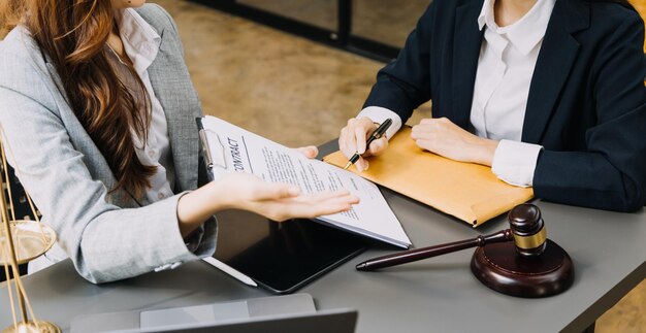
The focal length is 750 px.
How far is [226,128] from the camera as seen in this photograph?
54.1 inches

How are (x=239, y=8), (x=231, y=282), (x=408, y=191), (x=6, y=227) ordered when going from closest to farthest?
(x=6, y=227) < (x=231, y=282) < (x=408, y=191) < (x=239, y=8)

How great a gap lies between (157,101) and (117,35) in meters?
0.15

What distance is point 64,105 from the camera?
129 cm

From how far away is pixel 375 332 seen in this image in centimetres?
109

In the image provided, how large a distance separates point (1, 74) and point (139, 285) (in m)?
0.43

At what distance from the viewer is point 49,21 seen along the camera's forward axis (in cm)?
130

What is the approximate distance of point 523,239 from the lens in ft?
3.84

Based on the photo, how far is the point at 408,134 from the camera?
166 cm

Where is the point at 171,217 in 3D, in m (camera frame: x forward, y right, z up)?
(1.17, -0.23, -0.08)

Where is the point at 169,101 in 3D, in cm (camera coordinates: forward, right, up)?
(154, -31, 13)

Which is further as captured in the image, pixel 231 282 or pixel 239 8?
pixel 239 8

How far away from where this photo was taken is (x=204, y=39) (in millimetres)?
4840

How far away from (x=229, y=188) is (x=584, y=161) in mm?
699

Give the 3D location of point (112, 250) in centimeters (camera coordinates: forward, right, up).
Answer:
(117, -33, -13)

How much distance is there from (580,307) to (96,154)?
2.76 feet

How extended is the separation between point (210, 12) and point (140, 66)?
3.95m

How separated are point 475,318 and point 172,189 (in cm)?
74

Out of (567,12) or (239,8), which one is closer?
(567,12)

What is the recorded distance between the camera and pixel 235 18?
5207 millimetres

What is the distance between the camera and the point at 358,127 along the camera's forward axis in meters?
1.55

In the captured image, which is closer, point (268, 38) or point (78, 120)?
point (78, 120)

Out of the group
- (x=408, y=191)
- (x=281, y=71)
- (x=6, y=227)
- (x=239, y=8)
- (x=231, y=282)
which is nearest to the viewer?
(x=6, y=227)
